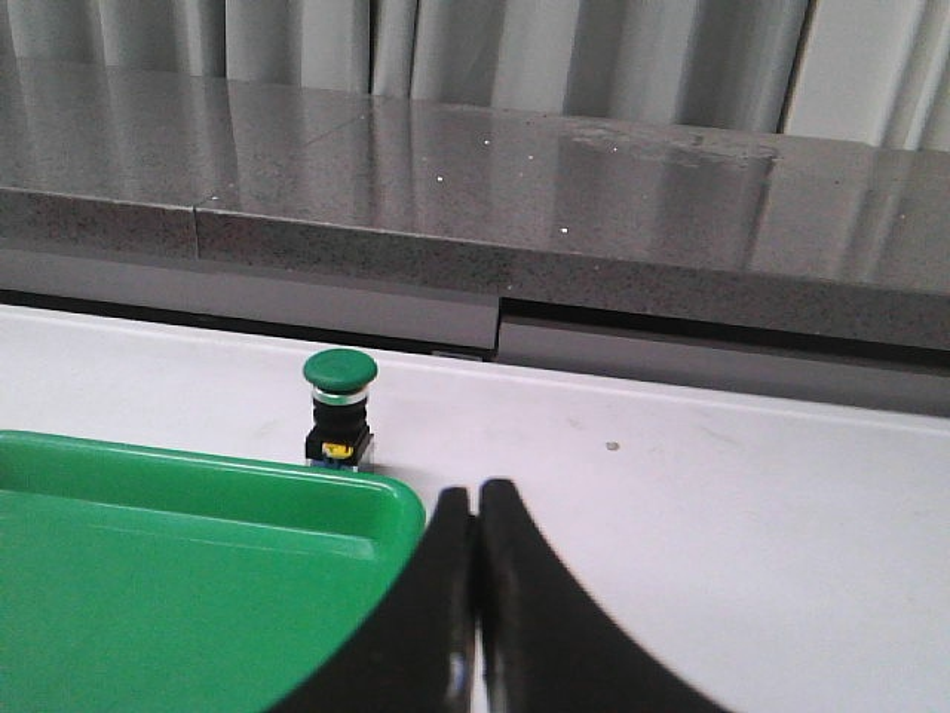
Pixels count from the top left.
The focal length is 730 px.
The green button, left of the hand or right of it? Tell me briefly.
Left.

Along the gripper's pointing direction, would the green button lie beyond a 6 inches advance?
yep

